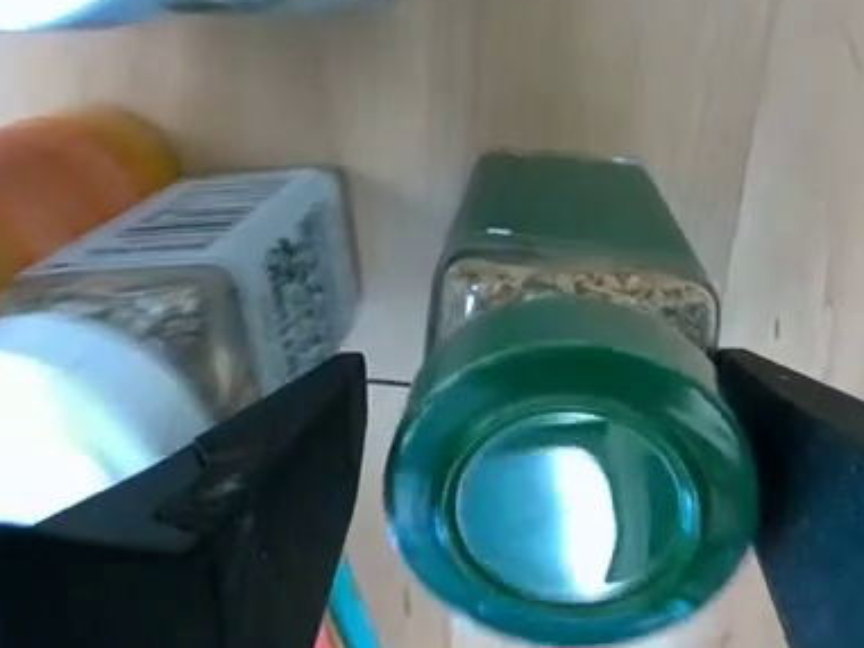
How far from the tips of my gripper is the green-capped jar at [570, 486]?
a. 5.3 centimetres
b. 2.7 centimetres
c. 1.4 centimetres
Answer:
b
